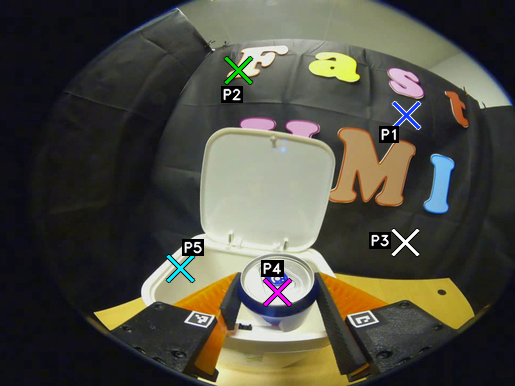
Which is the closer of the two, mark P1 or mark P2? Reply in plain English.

Between mark P1 and mark P2, the one that comes first in depth is mark P1.

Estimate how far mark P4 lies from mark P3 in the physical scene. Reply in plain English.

The straight-line distance between mark P3 and mark P4 is 0.686 meters.

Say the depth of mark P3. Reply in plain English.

Relative to the camera, mark P3 sits at a depth of 0.460 meters.

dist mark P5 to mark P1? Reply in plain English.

The distance from mark P5 to mark P1 is 0.837 meters.

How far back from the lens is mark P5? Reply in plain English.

Mark P5 is at a depth of 0.191 meters.

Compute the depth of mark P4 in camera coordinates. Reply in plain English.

Measured from the camera, mark P4 is 0.105 meters away.

